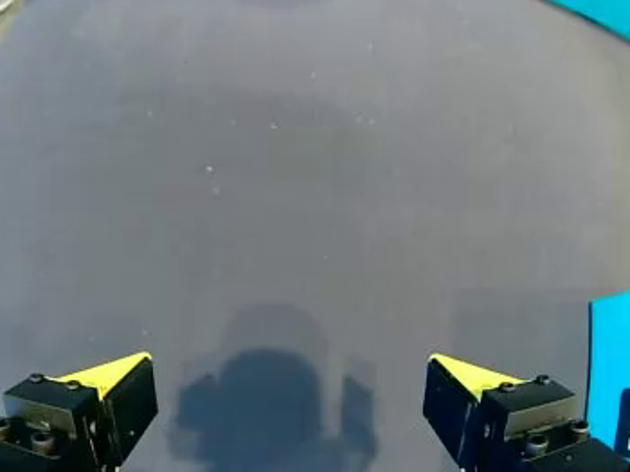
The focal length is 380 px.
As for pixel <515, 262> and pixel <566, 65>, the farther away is pixel <566, 65>.
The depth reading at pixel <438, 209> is 27.9 cm.
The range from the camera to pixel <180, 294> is 24.6 cm.
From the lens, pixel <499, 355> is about 25.3 cm away.
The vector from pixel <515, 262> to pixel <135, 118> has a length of 33.1 cm.
